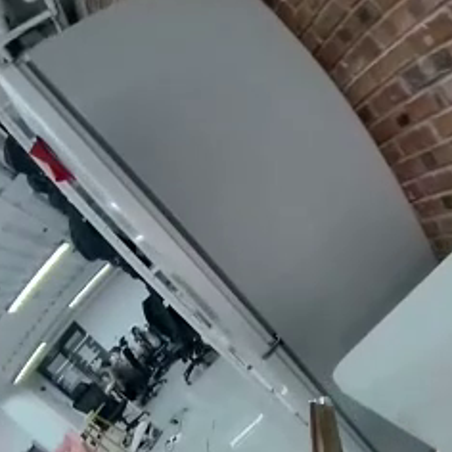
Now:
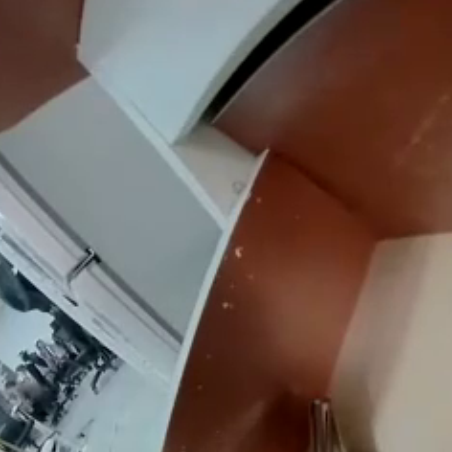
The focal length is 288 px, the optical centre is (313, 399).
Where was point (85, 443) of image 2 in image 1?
[179, 429]
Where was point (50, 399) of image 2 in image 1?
[142, 381]
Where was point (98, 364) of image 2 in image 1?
[192, 357]
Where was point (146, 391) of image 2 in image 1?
[243, 389]
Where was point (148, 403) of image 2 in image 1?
[247, 405]
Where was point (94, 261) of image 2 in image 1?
[280, 343]
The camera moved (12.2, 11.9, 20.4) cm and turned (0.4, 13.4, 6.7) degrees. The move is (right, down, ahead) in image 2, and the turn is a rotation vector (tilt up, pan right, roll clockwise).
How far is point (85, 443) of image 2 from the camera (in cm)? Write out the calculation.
Same point in image 1: (179, 429)
Lens distortion: too large to triangulate
Depth by eye: about 222.0 cm
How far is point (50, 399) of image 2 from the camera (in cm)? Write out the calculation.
Same point in image 1: (142, 381)
Lens distortion: too large to triangulate
Depth by eye: about 383.4 cm
